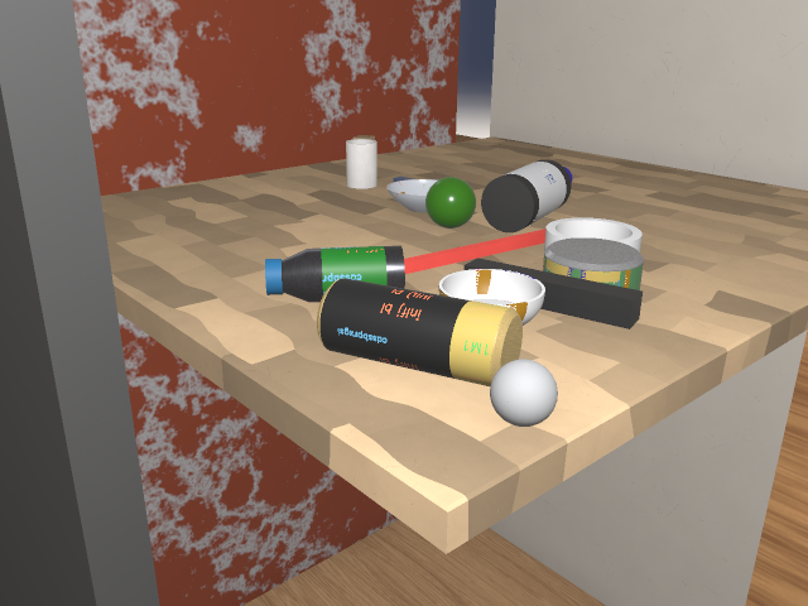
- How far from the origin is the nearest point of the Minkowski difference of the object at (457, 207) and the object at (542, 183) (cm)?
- ~0.5 centimetres
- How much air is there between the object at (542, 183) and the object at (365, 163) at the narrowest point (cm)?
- ~21.3 centimetres
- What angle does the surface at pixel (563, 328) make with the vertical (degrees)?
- ~90 deg
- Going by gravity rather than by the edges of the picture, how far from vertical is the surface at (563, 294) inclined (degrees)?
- ~0 deg
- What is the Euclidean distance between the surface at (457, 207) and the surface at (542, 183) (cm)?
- ~10.0 centimetres
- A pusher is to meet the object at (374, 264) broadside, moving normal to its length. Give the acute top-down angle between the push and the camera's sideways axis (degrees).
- ~82 deg
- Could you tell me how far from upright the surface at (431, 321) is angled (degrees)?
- ~43 deg
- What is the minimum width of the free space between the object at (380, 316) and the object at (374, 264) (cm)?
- ~5.2 centimetres
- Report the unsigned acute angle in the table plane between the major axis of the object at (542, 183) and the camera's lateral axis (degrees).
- ~58 deg
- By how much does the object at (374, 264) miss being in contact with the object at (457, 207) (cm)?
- ~17.6 centimetres
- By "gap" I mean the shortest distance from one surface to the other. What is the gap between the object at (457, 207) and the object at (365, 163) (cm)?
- ~18.8 centimetres
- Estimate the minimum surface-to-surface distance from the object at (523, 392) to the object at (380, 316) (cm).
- ~0.8 centimetres
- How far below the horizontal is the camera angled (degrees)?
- ~22 deg
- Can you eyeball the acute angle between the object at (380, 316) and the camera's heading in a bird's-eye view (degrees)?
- ~64 deg
